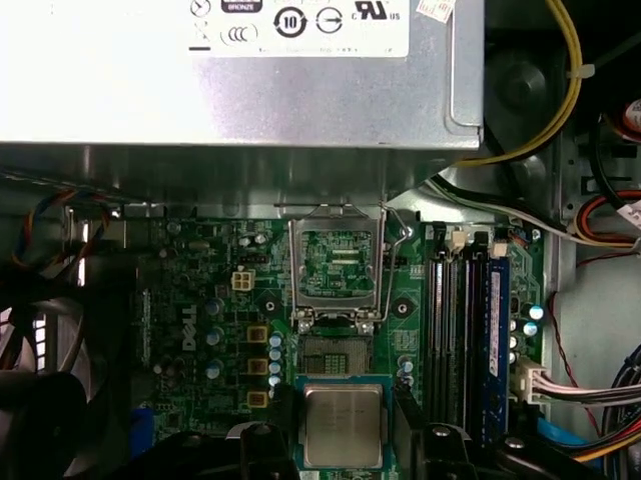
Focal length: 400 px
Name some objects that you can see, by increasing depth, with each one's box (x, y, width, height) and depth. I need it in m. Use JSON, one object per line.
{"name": "yellow cable", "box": [455, 0, 128, 167], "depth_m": 0.149}
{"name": "blue RAM stick", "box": [480, 258, 30, 187], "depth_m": 0.202}
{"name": "white power connector", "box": [510, 357, 39, 48], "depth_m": 0.204}
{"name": "metal CPU socket bracket", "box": [288, 205, 98, 130], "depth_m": 0.222}
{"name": "green computer motherboard", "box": [135, 218, 407, 223], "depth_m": 0.225}

